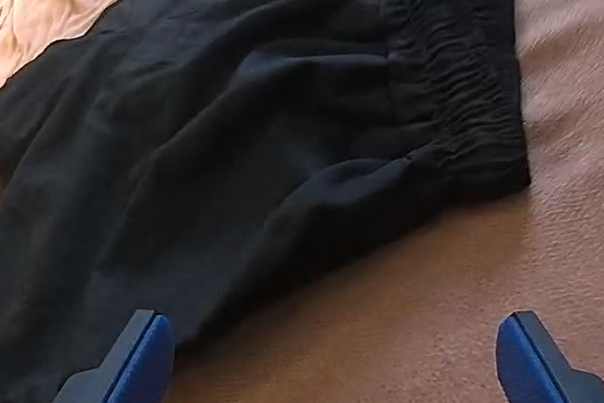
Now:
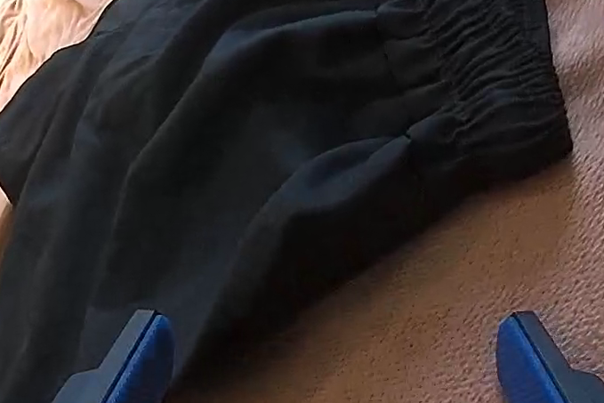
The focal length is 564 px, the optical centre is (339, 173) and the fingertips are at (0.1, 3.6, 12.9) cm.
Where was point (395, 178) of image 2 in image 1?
[395, 190]
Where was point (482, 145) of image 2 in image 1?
[466, 171]
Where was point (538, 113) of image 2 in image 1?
[510, 153]
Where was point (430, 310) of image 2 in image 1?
[409, 293]
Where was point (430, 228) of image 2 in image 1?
[415, 230]
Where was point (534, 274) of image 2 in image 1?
[494, 271]
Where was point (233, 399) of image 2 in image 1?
[225, 362]
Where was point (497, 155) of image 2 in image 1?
[476, 180]
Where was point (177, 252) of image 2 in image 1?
[193, 231]
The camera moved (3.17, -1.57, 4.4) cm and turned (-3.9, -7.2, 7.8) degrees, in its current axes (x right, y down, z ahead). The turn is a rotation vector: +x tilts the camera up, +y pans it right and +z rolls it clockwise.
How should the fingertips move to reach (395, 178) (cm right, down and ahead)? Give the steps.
Match in image 1: (395, 190)
Lens distortion: small
Corrected for the turn = (395, 190) rotated by (3.9, 7.2, -7.8) degrees = (467, 139)
Disparity in x = 467 - 395 = 72 px
Pixels from centre = 467 - 339 = 128 px
Depth = (focal length * move right - pixels from centre * move ahead) / disparity = (564 * 3.17 - 128 * 4.4) / 72 = (1787.88 - 563.2) / 72 = 1224.68 / 72 = 17.0 cm
Right of the camera = (x - centre x) * depth / focal length = (395 - 339) * 17.0 / 564 = 1.7 cm
Down from the camera = (y - centre y) * depth / focal length = (178 - 173) * 17.0 / 564 = 0.2 cm
Offset = (right, down, depth) - fingertips = (1.7, 0.2, 17.0) - (0.1, 3.6, 12.9) = (1.6, -3.4, 4.1) cm
Is that point where the fingertips would close? no
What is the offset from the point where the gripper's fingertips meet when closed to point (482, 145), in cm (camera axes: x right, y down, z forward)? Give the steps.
Match in image 1: (466, 171)
Lens distortion: small
Corrected for the turn = (466, 171) rotated by (3.9, 7.2, -7.8) degrees = (539, 109)
Disparity in x = 539 - 482 = 57 px
Pixels from centre = 539 - 339 = 200 px
Depth = (focal length * move right - pixels from centre * move ahead) / disparity = (564 * 3.17 - 200 * 4.4) / 57 = (1787.88 - 880) / 57 = 907.88 / 57 = 15.9 cm
Right of the camera = (x - centre x) * depth / focal length = (482 - 339) * 15.9 / 564 = 4.0 cm
Down from the camera = (y - centre y) * depth / focal length = (145 - 173) * 15.9 / 564 = -0.8 cm
Offset = (right, down, depth) - fingertips = (4.0, -0.8, 15.9) - (0.1, 3.6, 12.9) = (3.9, -4.4, 3.0) cm
Is that point where the fingertips would close? no
